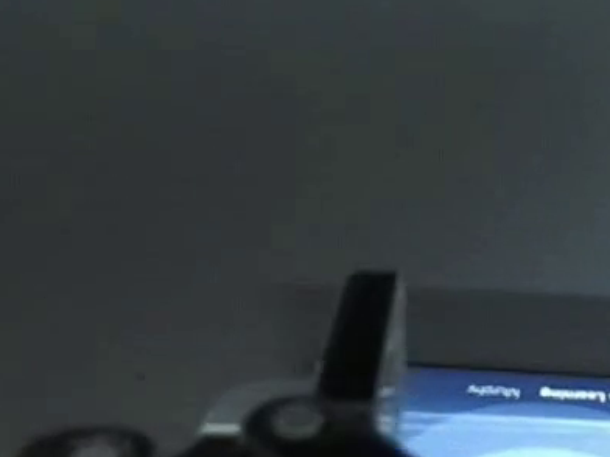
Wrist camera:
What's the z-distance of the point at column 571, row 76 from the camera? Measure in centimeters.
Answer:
The point at column 571, row 76 sits about 56.0 cm away.
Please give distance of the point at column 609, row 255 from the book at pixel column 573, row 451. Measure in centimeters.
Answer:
Around 11.8 cm, point to point.
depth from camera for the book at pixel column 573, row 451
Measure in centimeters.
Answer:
About 64.3 cm.
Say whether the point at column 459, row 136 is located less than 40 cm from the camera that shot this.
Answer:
no
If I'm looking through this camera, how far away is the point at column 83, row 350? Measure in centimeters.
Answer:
That's 73.9 cm.
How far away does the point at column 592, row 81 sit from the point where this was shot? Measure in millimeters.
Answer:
Around 559 mm.
